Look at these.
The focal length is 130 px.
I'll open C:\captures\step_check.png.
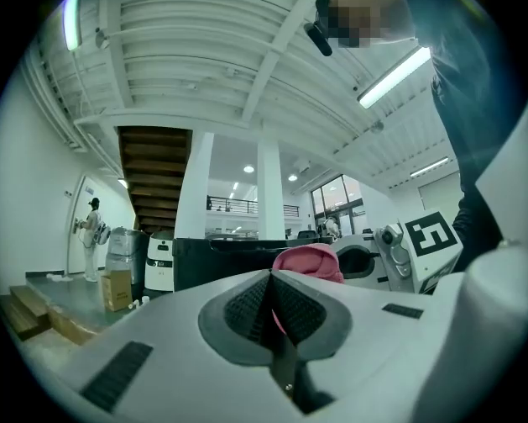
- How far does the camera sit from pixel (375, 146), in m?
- From the lens, pixel (375, 146) is about 1.94 m away.
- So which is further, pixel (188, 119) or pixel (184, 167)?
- Of pixel (188, 119) and pixel (184, 167), the one with the larger depth is pixel (184, 167).
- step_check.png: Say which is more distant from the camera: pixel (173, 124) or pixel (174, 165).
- Comparing how far pixel (173, 124) and pixel (174, 165) are from the camera, the farther is pixel (174, 165).
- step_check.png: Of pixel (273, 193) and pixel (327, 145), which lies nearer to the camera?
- Comparing pixel (273, 193) with pixel (327, 145), the nearer to the camera is pixel (273, 193).
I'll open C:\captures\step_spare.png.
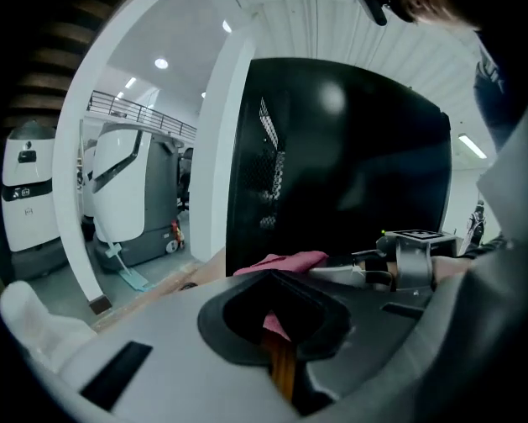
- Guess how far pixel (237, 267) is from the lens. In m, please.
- The distance from the camera to pixel (237, 267) is 0.21 m.
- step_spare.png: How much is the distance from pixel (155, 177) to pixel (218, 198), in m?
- As the crow flies, pixel (155, 177) to pixel (218, 198) is 0.55 m.
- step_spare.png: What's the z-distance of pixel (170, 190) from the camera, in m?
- Looking through the camera, pixel (170, 190) is about 0.97 m away.
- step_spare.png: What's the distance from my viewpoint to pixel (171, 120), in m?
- The z-distance from the camera to pixel (171, 120) is 4.75 m.
